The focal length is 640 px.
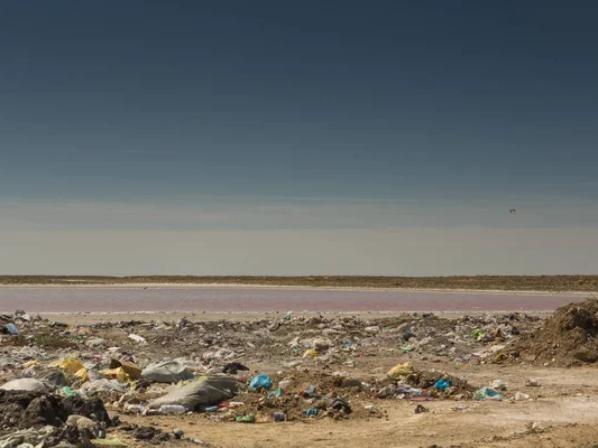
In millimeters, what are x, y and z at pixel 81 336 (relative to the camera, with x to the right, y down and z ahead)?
(-5805, 3009, 17115)

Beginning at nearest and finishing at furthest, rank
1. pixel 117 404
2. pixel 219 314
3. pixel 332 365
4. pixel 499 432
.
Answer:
pixel 499 432, pixel 117 404, pixel 332 365, pixel 219 314

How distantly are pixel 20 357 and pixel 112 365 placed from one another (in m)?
3.20

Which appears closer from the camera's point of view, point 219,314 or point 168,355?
point 168,355

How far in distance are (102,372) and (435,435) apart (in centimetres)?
611

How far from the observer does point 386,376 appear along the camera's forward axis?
1130cm

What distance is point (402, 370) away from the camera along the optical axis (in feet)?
36.5

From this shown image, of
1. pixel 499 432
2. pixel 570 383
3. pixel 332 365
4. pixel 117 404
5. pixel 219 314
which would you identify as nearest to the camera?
pixel 499 432

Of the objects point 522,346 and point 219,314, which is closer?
point 522,346

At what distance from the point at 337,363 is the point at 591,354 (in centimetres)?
526

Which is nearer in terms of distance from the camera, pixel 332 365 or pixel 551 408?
pixel 551 408

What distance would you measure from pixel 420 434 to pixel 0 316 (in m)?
15.4

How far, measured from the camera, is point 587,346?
44.5ft

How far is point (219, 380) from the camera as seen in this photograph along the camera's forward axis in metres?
9.89

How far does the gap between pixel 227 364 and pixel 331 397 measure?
332 centimetres

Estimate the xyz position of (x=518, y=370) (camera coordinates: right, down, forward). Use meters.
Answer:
(4.41, 2.94, 12.90)

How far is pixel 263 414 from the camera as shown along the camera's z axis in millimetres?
9021

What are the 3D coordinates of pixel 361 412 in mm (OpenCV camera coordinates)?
(889, 2676, 9097)

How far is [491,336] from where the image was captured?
1682 cm

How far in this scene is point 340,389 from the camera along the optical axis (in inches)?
401

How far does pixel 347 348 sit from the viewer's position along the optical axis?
50.9 ft

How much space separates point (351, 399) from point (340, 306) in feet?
63.8

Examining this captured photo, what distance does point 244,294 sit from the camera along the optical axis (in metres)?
39.0
